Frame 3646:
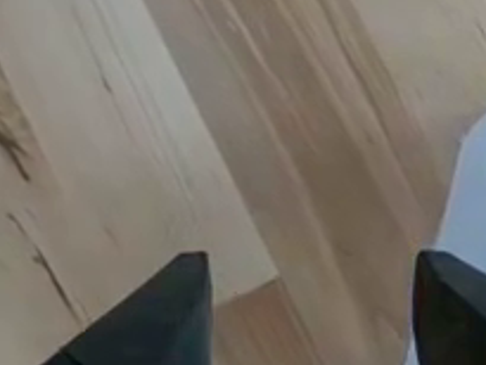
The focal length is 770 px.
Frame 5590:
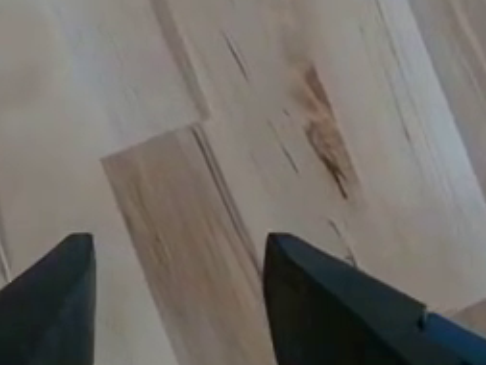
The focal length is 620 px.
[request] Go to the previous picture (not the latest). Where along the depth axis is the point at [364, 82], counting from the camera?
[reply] Close to 21.9 cm.
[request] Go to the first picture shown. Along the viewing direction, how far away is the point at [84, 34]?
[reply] Maybe 21.7 cm.
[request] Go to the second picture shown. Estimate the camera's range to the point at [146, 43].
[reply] The depth is 22.7 cm.
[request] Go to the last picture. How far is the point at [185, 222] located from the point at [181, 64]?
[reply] Best guess: 5.9 cm.
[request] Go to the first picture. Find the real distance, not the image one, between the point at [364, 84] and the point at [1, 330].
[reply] It comes to 12.4 cm.
